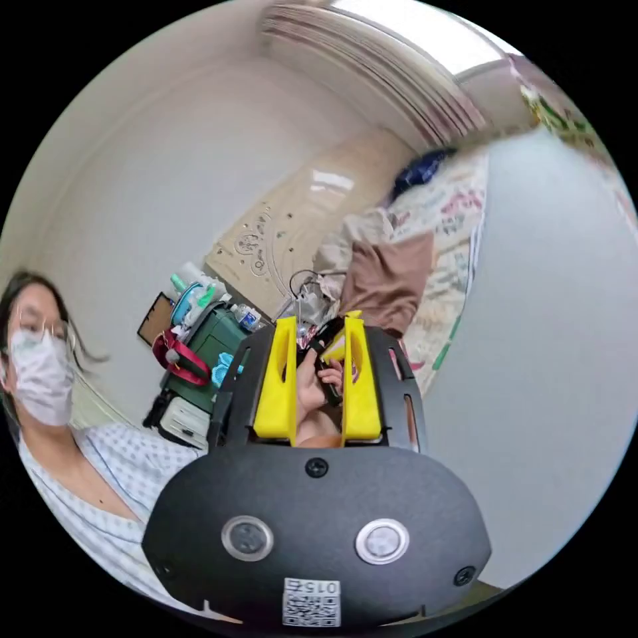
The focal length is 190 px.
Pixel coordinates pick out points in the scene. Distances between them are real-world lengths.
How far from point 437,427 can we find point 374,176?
2294 millimetres

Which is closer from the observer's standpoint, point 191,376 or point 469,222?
point 469,222

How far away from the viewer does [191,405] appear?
3.625 ft

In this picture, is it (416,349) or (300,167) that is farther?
(300,167)

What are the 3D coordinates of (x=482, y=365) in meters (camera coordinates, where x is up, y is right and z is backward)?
(-0.078, 0.323, -0.281)

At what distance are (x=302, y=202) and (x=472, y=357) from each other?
176.3 cm

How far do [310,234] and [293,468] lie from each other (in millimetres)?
1703

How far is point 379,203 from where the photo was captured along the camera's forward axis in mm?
1641

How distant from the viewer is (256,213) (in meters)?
1.466

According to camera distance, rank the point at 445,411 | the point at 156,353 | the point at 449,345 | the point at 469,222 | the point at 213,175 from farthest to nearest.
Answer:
the point at 213,175 → the point at 156,353 → the point at 469,222 → the point at 449,345 → the point at 445,411

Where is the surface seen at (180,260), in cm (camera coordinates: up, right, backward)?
(56.3, -120.3, -132.6)

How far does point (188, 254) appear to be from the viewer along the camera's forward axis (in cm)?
134.8

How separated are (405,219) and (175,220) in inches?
74.69

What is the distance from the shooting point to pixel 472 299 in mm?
384

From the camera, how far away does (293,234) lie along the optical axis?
1511 millimetres

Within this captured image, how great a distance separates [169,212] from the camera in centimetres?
119.4

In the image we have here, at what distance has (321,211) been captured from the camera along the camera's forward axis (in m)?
1.542

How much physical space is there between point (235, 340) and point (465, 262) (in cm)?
123.1

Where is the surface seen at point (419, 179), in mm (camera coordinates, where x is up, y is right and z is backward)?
(1361, 946, -1284)

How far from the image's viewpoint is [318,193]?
60.48 inches

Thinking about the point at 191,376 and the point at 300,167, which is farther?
the point at 300,167

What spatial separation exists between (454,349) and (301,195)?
1.785 metres

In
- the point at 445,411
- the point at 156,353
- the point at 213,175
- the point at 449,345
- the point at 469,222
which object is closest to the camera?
the point at 445,411
